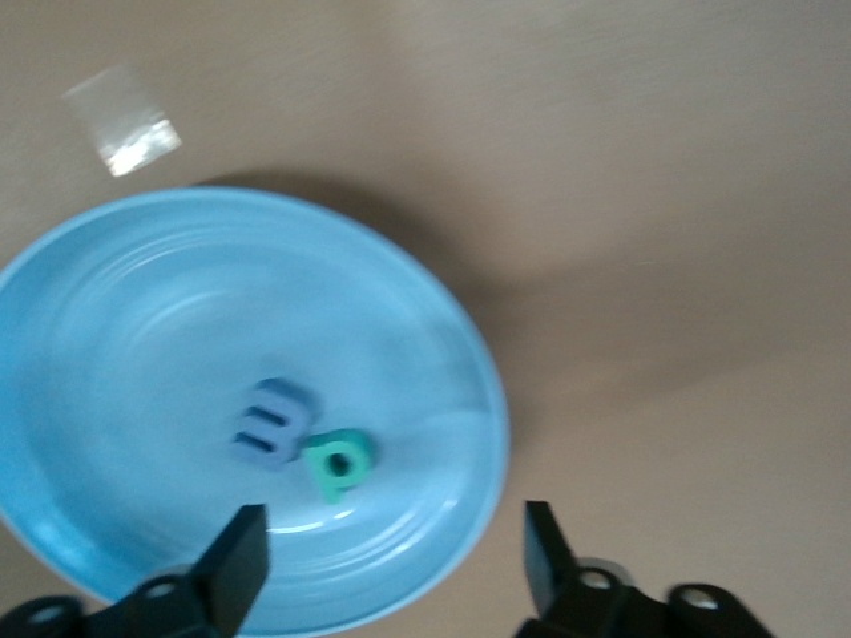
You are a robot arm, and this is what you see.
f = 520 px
The blue plate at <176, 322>, left of the hand or right of it?
=> left
How much approach distance remains between the fingertips and the blue plate? Give it in cm.
=> 3.3 centimetres
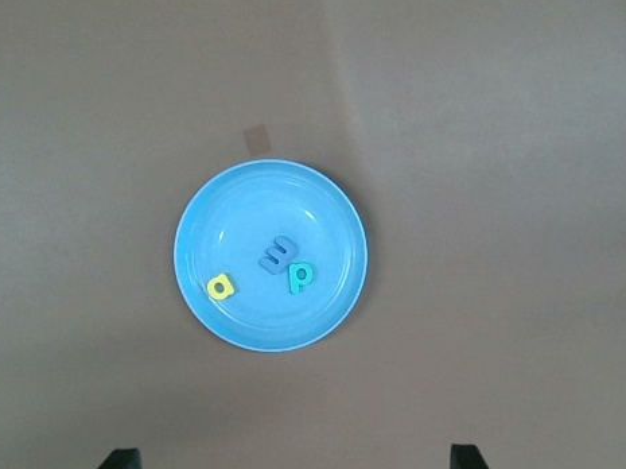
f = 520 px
The blue plate at <265, 200>, left of the hand or right of it?
=> left
How much approach distance remains between the fingertips and the blue plate at <265, 200>? Give it in cm.
=> 39.3 centimetres
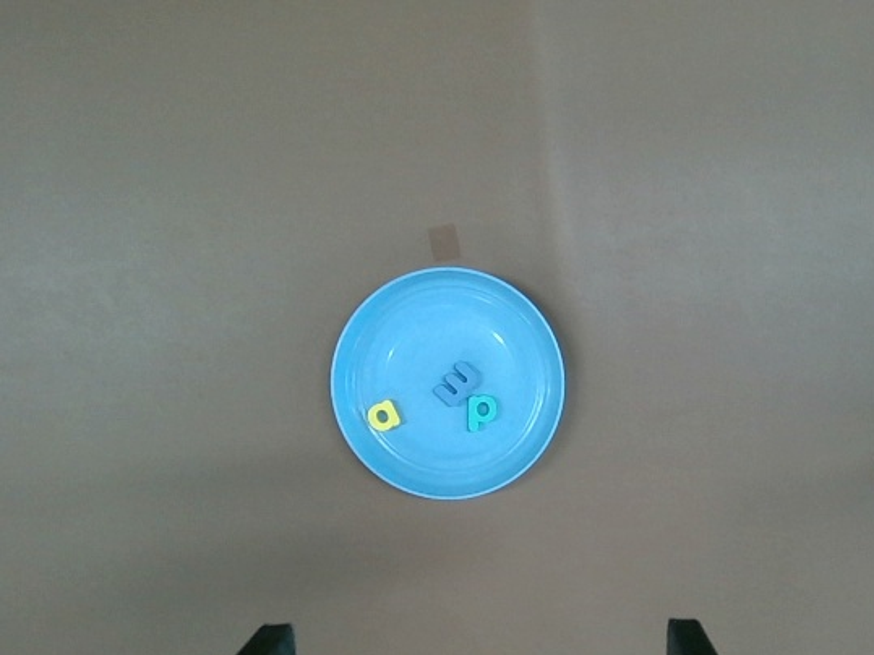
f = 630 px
The blue plate at <438, 328>, left of the hand or right of it?
=> left
How much approach distance remains between the fingertips and the blue plate at <438, 328>? Give it in cm.
=> 39.2 centimetres
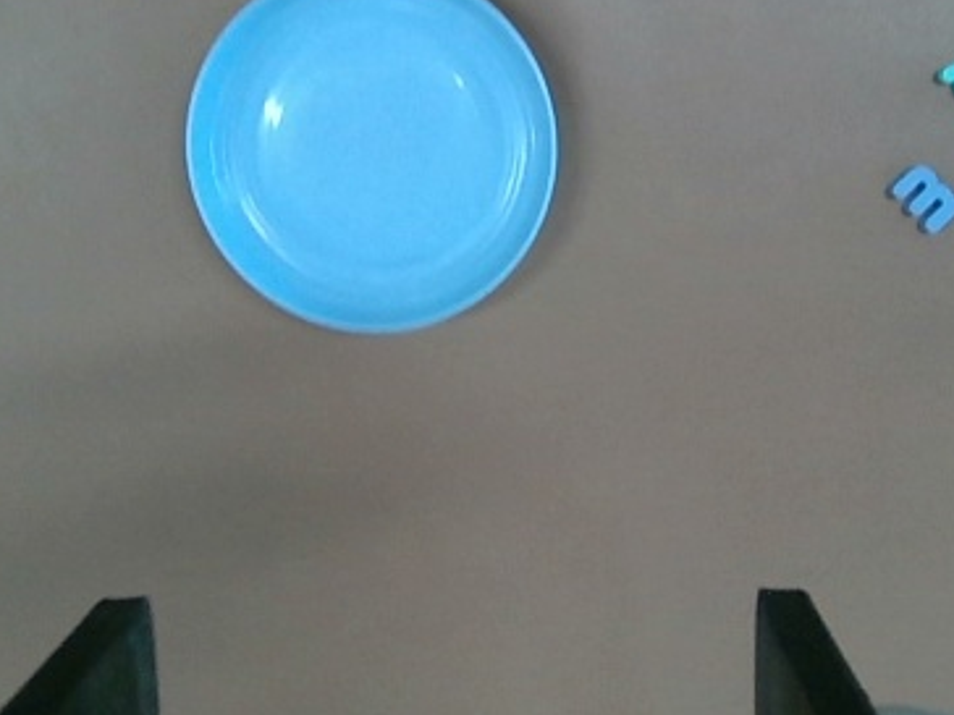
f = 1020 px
The blue plate at <373, 119>, left of the hand or right of it?
=> left
How much approach distance remains between the fingertips and the blue plate at <373, 119>? Give it in cm.
=> 40.3 centimetres
